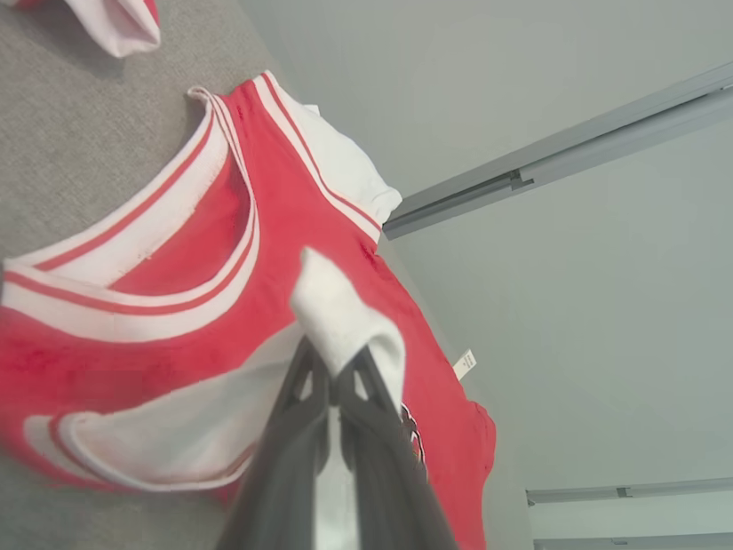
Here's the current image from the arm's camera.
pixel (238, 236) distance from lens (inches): 8.7
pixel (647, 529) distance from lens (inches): 44.0
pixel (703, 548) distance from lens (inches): 41.4
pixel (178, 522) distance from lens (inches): 6.4
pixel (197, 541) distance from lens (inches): 6.6
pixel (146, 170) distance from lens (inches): 7.5
